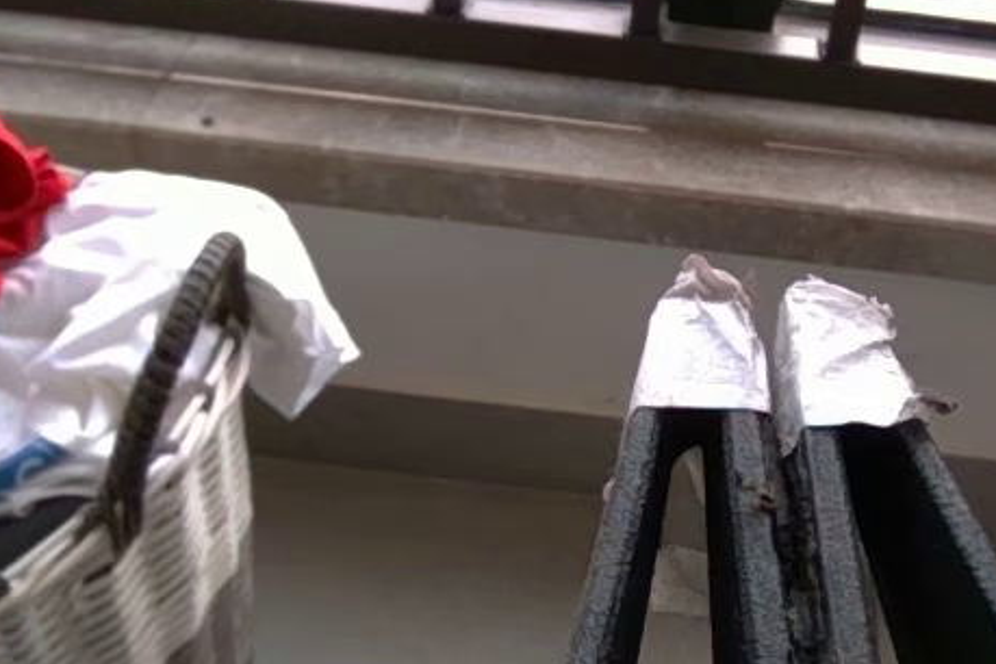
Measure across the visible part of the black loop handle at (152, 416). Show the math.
Real span ≈ 13.1 cm
Endpoints: (100, 518), (242, 244)
Span in the image = √((242 − 100)² + (518 − 244)²) = 309 px
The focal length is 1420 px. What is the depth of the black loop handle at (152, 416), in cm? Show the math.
Distance = focal length × real span ÷ span in the image = 1420 × 13.1 ÷ 309 = 60.2 cm
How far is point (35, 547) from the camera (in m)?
0.560
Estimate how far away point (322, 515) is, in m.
1.017
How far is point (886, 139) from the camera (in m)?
0.940
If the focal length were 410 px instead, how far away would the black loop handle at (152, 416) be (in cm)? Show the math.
Distance = focal length × real span ÷ span in the image = 410 × 13.1 ÷ 309 = 17.4 cm
